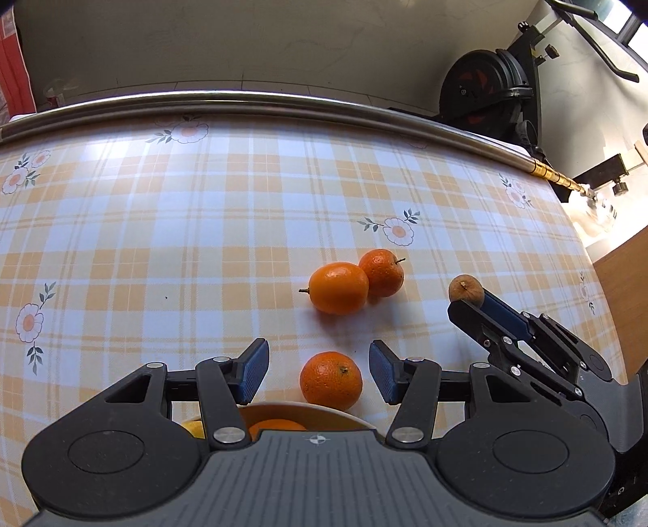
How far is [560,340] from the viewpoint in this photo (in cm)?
16.9

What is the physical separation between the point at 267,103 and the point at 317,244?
17.2cm

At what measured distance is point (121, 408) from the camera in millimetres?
61

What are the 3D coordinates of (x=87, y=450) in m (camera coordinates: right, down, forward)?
(-0.050, 0.038, 0.043)

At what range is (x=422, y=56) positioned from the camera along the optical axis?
3.514 ft

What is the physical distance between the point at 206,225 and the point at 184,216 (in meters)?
0.020

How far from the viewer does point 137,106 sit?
244mm

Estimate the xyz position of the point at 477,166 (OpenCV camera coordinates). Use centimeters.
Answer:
(22.2, -14.9, 36.1)

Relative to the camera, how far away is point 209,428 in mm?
61

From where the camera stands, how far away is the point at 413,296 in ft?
0.781

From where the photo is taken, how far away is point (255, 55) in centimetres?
101.3

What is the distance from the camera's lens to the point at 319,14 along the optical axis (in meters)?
0.871

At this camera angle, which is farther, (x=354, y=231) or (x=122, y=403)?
(x=354, y=231)

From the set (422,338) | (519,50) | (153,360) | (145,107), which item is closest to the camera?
(153,360)

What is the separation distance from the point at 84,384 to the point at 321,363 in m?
0.159

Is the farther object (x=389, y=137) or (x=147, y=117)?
(x=389, y=137)

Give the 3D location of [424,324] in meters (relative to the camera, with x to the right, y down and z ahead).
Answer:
(0.085, 0.040, 0.229)

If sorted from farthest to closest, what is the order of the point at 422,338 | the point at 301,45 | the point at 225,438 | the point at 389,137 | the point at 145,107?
1. the point at 301,45
2. the point at 389,137
3. the point at 145,107
4. the point at 422,338
5. the point at 225,438

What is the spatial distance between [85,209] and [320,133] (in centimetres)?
24.6

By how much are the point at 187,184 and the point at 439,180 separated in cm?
26.7

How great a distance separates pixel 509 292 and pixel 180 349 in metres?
0.304

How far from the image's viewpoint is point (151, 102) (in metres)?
0.247

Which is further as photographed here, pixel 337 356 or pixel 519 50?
pixel 519 50
